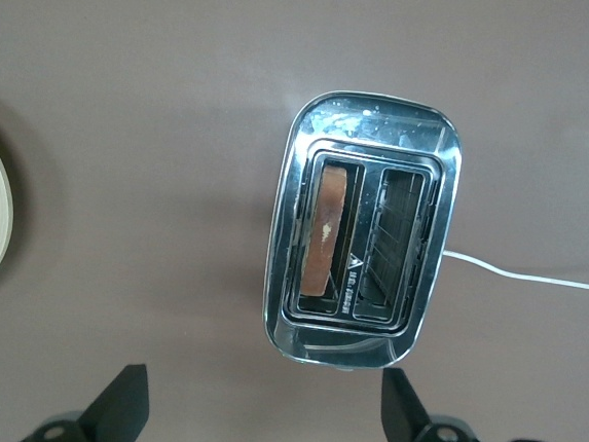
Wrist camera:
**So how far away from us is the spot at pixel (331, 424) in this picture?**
58.8 centimeters

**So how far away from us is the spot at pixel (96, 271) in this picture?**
53.3 centimeters

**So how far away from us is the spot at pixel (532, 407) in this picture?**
59.2 centimeters

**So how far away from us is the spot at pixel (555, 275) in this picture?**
55.2 centimeters

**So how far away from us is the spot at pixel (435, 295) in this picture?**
55.4 centimeters

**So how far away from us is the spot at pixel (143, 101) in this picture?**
49.3 centimeters

